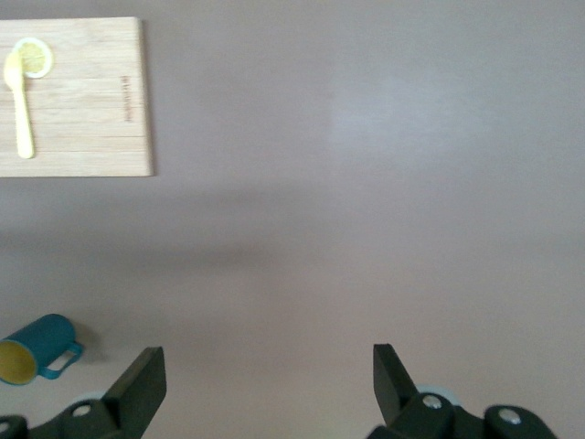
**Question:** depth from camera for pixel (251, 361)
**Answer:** about 0.640 m

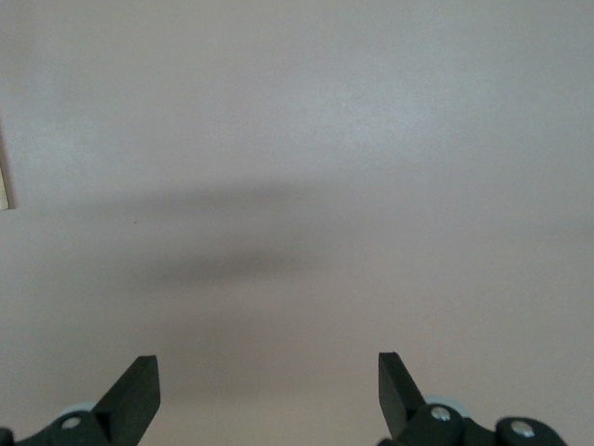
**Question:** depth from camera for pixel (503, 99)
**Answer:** about 0.485 m

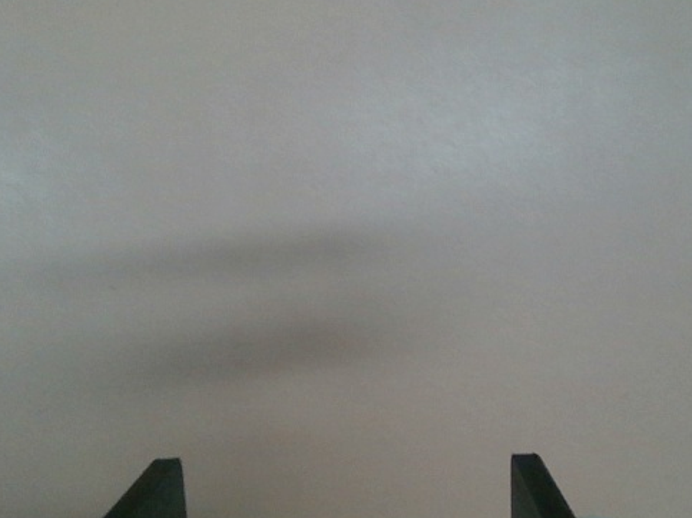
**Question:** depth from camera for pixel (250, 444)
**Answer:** about 0.570 m

